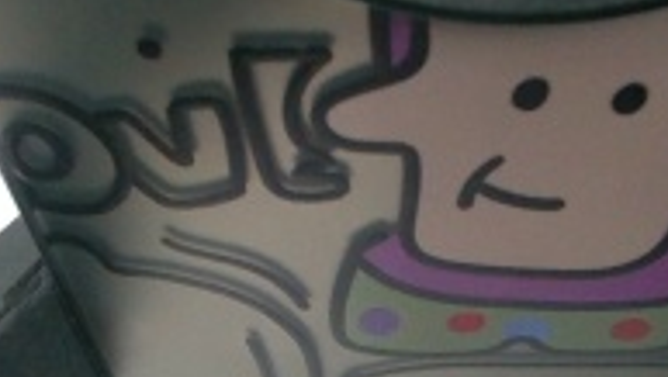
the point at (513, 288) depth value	6.0 centimetres
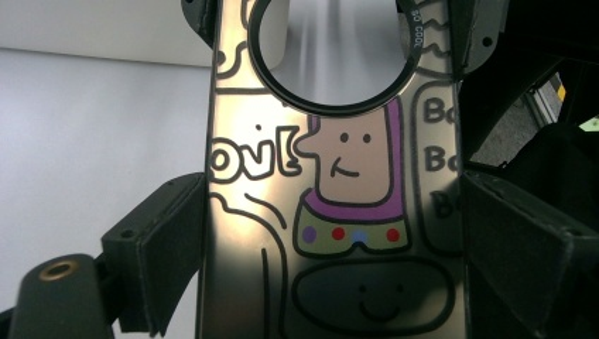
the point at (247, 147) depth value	8.6 centimetres
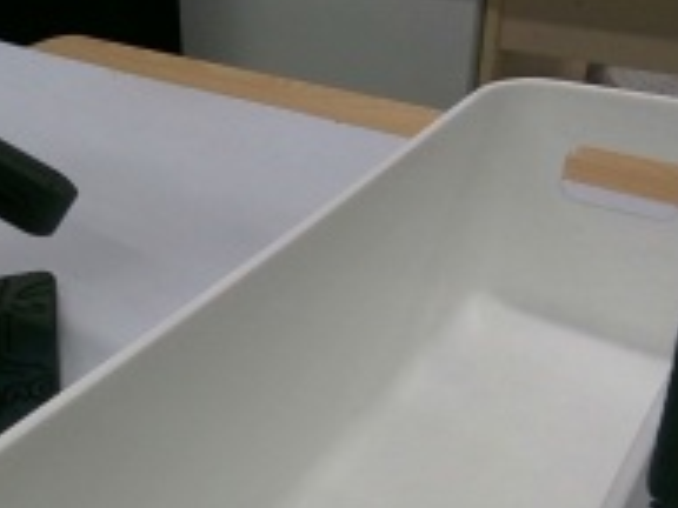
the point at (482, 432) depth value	26.8 centimetres
